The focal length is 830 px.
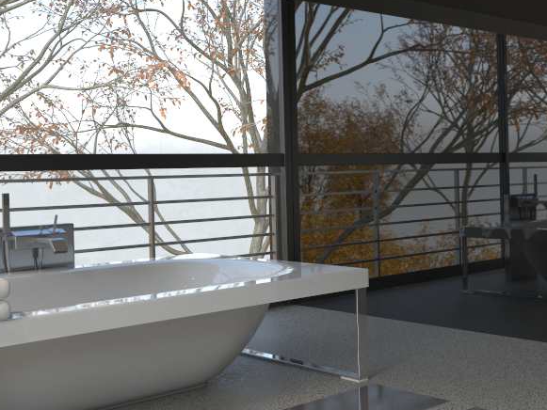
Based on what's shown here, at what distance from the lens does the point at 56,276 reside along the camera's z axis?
4.08m

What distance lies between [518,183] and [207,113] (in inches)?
581

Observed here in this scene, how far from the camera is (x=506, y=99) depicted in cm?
451

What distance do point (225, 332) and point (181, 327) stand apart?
24 cm

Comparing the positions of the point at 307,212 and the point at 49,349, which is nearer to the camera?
the point at 49,349

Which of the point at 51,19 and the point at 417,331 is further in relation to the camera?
the point at 51,19

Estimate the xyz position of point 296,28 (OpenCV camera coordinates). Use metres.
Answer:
(0.16, -1.24, 5.86)

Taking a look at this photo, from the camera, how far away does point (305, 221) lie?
19.3ft

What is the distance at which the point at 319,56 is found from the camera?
568cm

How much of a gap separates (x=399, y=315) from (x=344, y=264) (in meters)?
0.57

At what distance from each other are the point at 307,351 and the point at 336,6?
2.38 meters

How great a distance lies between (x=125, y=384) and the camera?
340 cm

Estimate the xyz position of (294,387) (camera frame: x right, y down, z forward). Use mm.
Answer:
(94, 804, 3706)

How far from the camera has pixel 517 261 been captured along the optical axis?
451cm

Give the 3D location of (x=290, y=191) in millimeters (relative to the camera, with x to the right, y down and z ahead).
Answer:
(123, -98, 5951)

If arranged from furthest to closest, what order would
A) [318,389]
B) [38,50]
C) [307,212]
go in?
1. [38,50]
2. [307,212]
3. [318,389]

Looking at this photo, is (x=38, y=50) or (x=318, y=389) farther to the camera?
(x=38, y=50)

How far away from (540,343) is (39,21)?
441cm

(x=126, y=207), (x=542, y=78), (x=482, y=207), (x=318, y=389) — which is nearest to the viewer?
(x=318, y=389)

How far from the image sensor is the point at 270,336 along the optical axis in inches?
193

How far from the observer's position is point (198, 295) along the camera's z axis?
3193 millimetres

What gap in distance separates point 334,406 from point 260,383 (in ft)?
1.74

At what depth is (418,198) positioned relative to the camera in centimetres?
505
